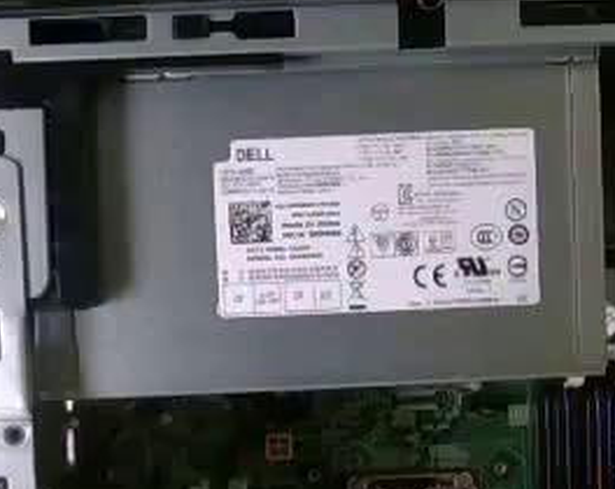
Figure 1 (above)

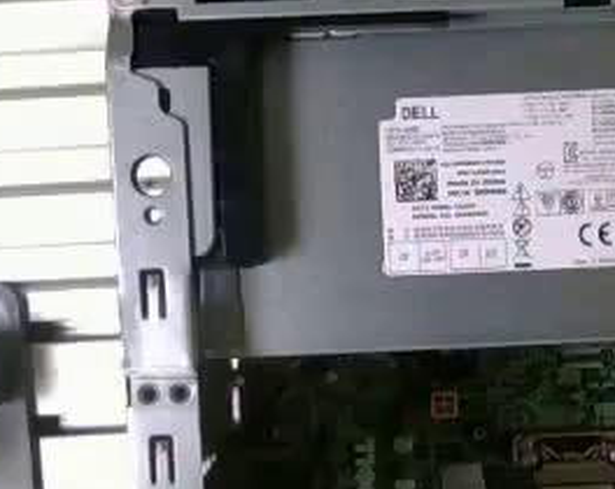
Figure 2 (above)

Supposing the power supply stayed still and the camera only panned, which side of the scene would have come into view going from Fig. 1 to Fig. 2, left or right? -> left
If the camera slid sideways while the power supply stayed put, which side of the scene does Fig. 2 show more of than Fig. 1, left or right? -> left
